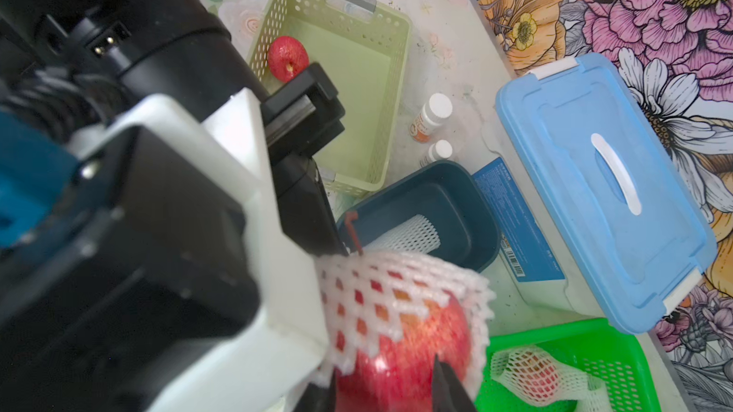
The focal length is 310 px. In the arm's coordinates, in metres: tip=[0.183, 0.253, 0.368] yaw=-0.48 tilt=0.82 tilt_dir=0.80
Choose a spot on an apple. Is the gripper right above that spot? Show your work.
Apple: pixel (404, 350)
Going straight down, the gripper lands at: (382, 374)
Error right in the picture ≈ 0.007 m
Error up in the picture ≈ 0.007 m
Picture right, in the arm's axes = (cos(yaw), sin(yaw)) = (cos(-0.48), sin(-0.48)) = (0.887, -0.462)
Picture up, in the arm's axes = (-sin(yaw), cos(yaw)) = (0.462, 0.887)
Move = error right · picture right + error up · picture up = 0.007 · (0.887, -0.462) + 0.007 · (0.462, 0.887) = (0.009, 0.003) m
Target = tip + move = (0.183, 0.253) + (0.009, 0.003) = (0.192, 0.256) m
Length of the move = √(0.009² + 0.003²) = 0.009 m
Lined up (within 0.02 m)? 0.009 < 0.02, so yes
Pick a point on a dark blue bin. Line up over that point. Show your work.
Dark blue bin: pixel (482, 204)
Going straight down, the gripper lands at: (382, 374)
Error right in the picture ≈ 0.256 m
Error up in the picture ≈ 0.163 m
Picture right, in the arm's axes = (cos(yaw), sin(yaw)) = (cos(-0.48), sin(-0.48)) = (0.887, -0.462)
Picture up, in the arm's axes = (-sin(yaw), cos(yaw)) = (0.462, 0.887)
Move = error right · picture right + error up · picture up = 0.256 · (0.887, -0.462) + 0.163 · (0.462, 0.887) = (0.302, 0.026) m
Target = tip + move = (0.183, 0.253) + (0.302, 0.026) = (0.485, 0.279) m
Length of the move = √(0.302² + 0.026²) = 0.303 m
Already lined up (within 0.02 m)? 0.303 ≥ 0.02, so no
